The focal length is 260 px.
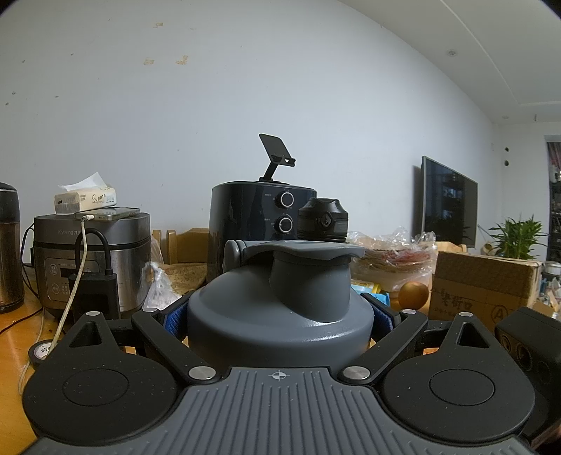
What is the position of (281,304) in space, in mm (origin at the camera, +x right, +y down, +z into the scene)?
(1, 27, 101)

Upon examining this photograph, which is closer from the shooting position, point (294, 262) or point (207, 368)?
point (207, 368)

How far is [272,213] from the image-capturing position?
58.1cm

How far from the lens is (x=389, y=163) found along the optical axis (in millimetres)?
1375

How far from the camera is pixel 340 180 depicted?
48.56 inches

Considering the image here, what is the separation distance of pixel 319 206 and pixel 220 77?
0.911 meters

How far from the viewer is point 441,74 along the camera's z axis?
164.0 cm

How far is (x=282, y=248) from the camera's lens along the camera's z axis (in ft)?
0.339

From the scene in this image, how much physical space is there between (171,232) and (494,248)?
8.952 feet

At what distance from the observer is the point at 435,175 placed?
4.842 ft

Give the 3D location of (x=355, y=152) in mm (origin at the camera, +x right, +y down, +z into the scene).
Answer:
(396, -430, 1259)

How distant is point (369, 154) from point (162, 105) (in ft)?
3.419

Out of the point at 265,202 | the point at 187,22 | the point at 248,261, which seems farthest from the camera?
the point at 187,22

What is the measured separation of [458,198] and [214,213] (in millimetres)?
1852

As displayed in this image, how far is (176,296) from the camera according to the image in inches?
21.54

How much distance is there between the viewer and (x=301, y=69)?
108.3 cm

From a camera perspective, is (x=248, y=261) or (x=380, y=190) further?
(x=380, y=190)

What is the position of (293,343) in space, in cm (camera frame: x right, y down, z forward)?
(0.5, 3.9, 9.0)

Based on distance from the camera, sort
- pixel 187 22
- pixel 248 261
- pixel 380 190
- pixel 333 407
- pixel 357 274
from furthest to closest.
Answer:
pixel 380 190, pixel 187 22, pixel 357 274, pixel 248 261, pixel 333 407

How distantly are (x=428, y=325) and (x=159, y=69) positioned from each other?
1.148 meters

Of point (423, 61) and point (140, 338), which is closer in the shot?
point (140, 338)

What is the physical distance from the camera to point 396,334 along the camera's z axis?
0.269 feet
